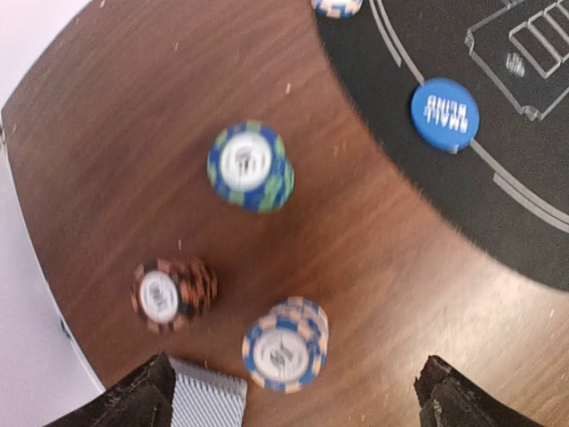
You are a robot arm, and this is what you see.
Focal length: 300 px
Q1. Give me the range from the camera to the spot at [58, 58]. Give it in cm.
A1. 23.6 cm

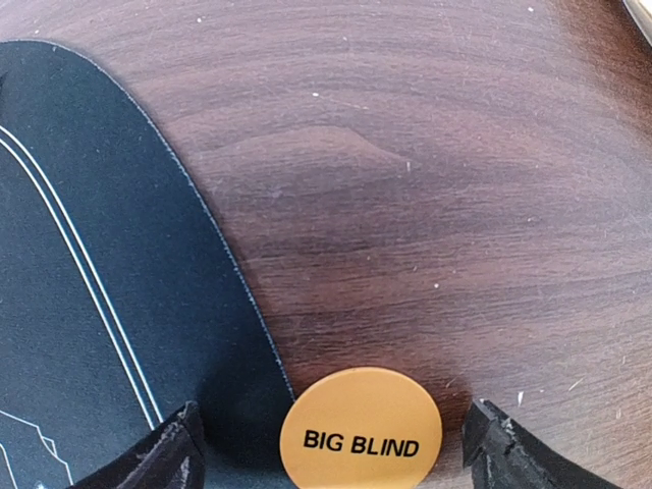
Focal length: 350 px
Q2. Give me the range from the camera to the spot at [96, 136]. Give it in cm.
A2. 10.3 cm

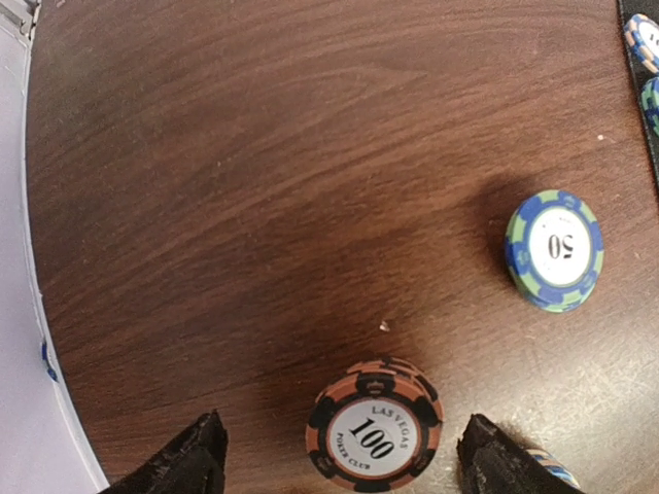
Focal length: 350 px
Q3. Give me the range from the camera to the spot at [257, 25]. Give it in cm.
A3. 13.1 cm

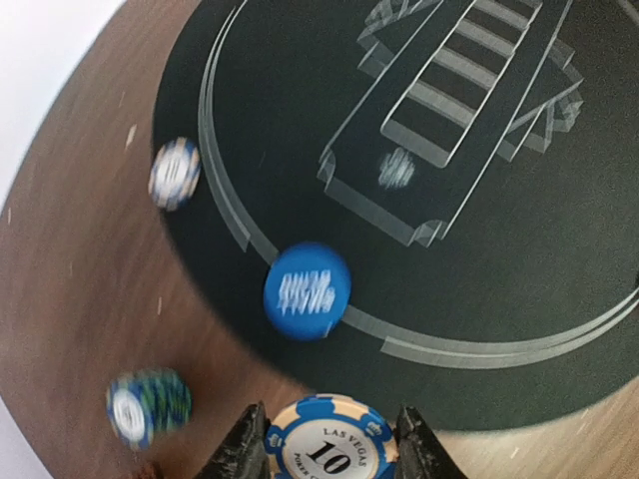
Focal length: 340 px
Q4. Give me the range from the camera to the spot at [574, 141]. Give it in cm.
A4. 17.1 cm

